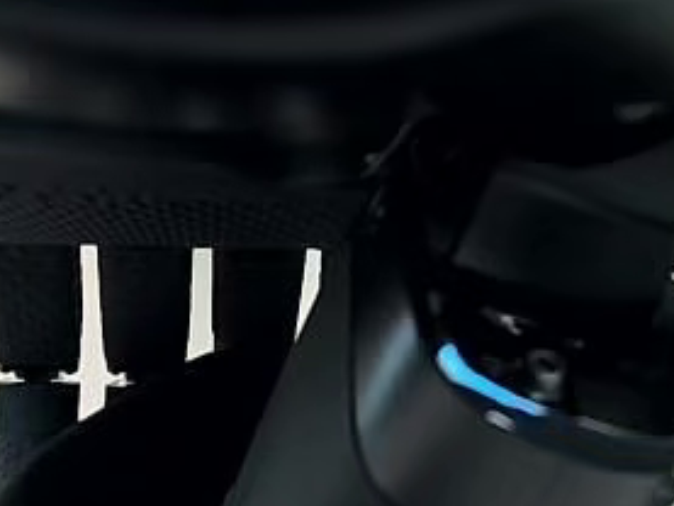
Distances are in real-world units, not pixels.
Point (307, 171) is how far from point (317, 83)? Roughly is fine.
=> 0.01 m
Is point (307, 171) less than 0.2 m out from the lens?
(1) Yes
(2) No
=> (1) Yes
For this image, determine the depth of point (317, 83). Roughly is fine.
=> 0.06 m
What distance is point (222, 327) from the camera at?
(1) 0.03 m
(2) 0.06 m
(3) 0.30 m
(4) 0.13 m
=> (4) 0.13 m
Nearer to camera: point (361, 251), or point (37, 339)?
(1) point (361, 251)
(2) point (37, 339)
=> (1) point (361, 251)
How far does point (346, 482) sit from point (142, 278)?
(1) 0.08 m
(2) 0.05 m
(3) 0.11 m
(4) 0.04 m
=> (1) 0.08 m
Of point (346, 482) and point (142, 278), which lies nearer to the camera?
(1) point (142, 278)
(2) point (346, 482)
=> (2) point (346, 482)
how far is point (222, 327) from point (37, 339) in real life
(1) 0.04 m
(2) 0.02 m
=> (1) 0.04 m
